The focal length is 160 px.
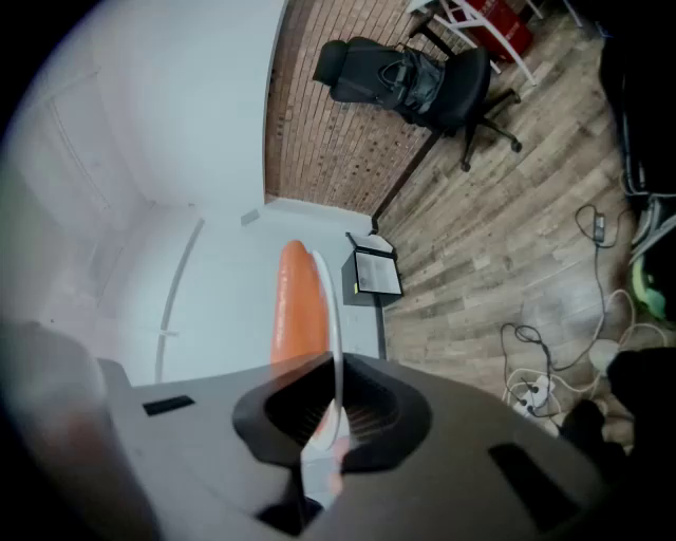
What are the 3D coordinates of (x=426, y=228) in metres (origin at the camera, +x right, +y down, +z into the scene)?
(0.716, -0.341, 1.208)

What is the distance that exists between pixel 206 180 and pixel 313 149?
1.092m

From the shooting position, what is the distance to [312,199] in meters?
1.734

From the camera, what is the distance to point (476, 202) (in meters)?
0.778

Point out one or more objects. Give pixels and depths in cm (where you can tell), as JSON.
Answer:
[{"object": "plate", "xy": [333, 318]}, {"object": "carrot", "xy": [294, 306], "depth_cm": 11.9}]

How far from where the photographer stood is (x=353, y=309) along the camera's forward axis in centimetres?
156.7

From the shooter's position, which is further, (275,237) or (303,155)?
(275,237)

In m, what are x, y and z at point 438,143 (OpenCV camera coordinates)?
(0.866, -1.109, 1.042)

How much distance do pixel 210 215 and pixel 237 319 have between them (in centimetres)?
123.3

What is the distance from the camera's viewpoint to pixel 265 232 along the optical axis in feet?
5.288

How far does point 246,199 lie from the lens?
1.469 m

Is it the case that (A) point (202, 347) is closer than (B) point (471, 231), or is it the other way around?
(B) point (471, 231)

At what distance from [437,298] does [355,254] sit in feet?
2.508

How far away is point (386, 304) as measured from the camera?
1.584 metres

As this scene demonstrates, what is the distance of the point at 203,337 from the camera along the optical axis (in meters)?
1.033

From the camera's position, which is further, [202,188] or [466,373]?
[202,188]

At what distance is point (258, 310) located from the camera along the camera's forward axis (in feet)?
4.217

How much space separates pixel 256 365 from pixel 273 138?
1914 millimetres
